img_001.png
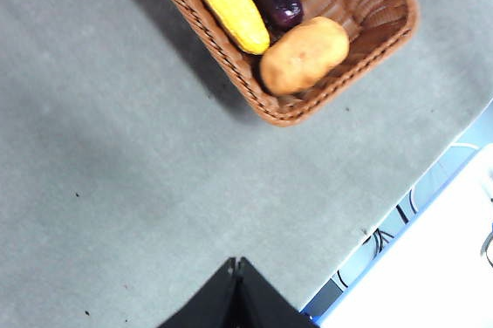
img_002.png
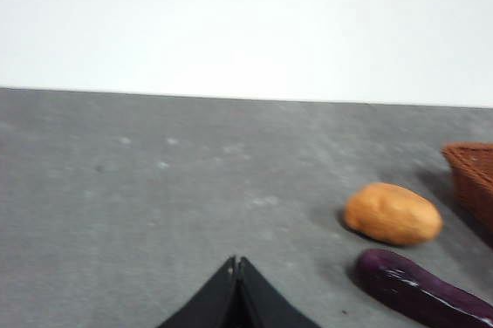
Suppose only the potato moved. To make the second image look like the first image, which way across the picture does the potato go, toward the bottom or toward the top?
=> Toward the top
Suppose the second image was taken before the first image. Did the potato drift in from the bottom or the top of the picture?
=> The bottom
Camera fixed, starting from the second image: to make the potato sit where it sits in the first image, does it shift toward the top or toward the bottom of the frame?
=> Toward the top
